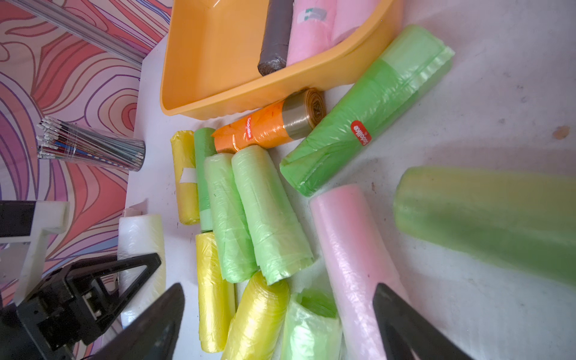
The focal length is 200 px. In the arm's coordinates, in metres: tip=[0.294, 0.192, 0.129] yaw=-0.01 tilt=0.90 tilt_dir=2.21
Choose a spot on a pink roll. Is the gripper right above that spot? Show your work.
Pink roll: at (348, 249)
Where the gripper would land: (340, 269)
Offset right in the picture: about 0.008 m
Offset up in the picture: about 0.014 m
Picture right, in the arm's axes = (cos(yaw), sin(yaw)) = (cos(-0.01), sin(-0.01)) = (1.000, -0.010)
Picture up, in the arm's axes = (-sin(yaw), cos(yaw)) = (0.010, 1.000)
Move = offset right * picture right + offset up * picture up = 0.008 * (1.000, -0.010) + 0.014 * (0.010, 1.000) = (0.008, 0.014) m
Goal = tip + move = (0.294, 0.192) + (0.008, 0.014) = (0.302, 0.206) m
Distance to move = sqrt(0.008^2 + 0.014^2) = 0.016 m
Lined up (within 0.02 m)? 0.016 < 0.02, so yes
